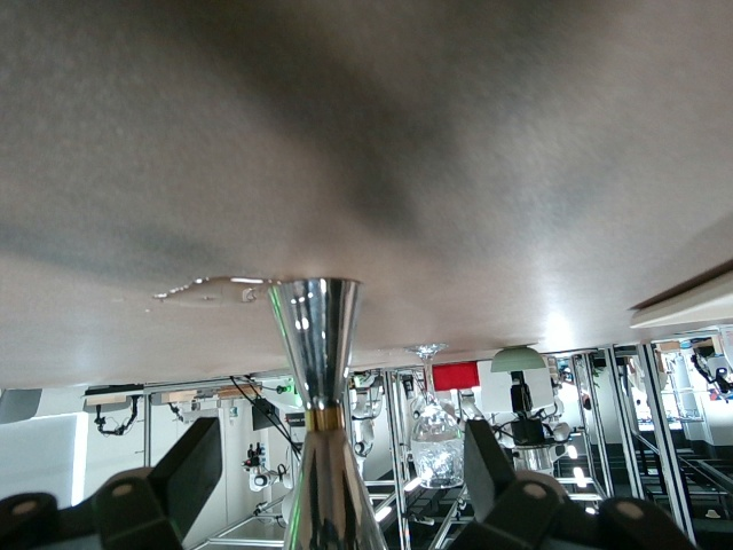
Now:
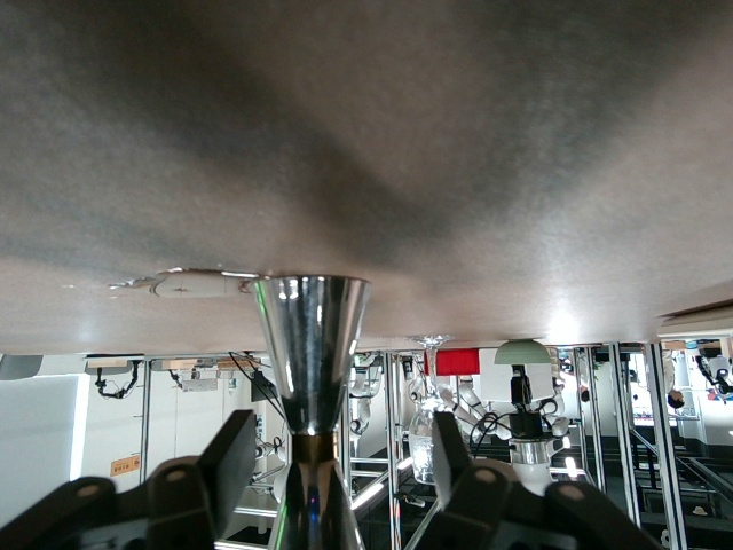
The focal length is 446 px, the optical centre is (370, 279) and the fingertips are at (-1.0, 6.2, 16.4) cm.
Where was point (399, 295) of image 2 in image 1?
[393, 297]
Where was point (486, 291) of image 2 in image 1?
[476, 288]
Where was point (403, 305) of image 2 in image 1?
[398, 309]
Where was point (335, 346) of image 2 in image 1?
[337, 335]
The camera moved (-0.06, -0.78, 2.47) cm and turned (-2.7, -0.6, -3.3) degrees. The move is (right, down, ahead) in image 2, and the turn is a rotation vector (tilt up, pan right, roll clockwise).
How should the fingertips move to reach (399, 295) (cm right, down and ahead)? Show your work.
Same point in image 1: (393, 297)
Lens distortion: small
Without the rotation = (393, 297) rotated by (2.7, 0.6, 3.3) degrees = (397, 277)
Parallax in y = 277 - 295 = -18 px
Pixels from centre = 277 - 279 = -2 px
Depth = (focal length * move down - pixels from centre * move ahead) / parallax = (446 * (-0.78) - (-2) * 2.47) / (-18) = (-347.88 - (-4.94)) / (-18) = -342.94 / (-18) = 19.1 cm
Right of the camera = (x - centre x) * depth / focal length = (399 - 370) * 19.1 / 446 = 1.2 cm
Down from the camera = (y - centre y) * depth / focal length = (295 - 279) * 19.1 / 446 = 0.7 cm
Offset = (right, down, depth) - fingertips = (1.2, 0.7, 19.1) - (-1.0, 6.2, 16.4) = (2.2, -5.5, 2.7) cm
Would closing now pinch that exact spot? no
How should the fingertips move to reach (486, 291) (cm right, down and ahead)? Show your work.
Same point in image 1: (476, 288)
Lens distortion: small
Without the rotation = (476, 288) rotated by (2.7, 0.6, 3.3) degrees = (481, 273)
Parallax in y = 273 - 291 = -18 px
Pixels from centre = 273 - 279 = -6 px
Depth = (focal length * move down - pixels from centre * move ahead) / parallax = (446 * (-0.78) - (-6) * 2.47) / (-18) = (-347.88 - (-14.82)) / (-18) = -333.06 / (-18) = 18.5 cm
Right of the camera = (x - centre x) * depth / focal length = (486 - 370) * 18.5 / 446 = 4.8 cm
Down from the camera = (y - centre y) * depth / focal length = (291 - 279) * 18.5 / 446 = 0.5 cm
Offset = (right, down, depth) - fingertips = (4.8, 0.5, 18.5) - (-1.0, 6.2, 16.4) = (5.8, -5.7, 2.1) cm
Would closing now pinch that exact spot? no
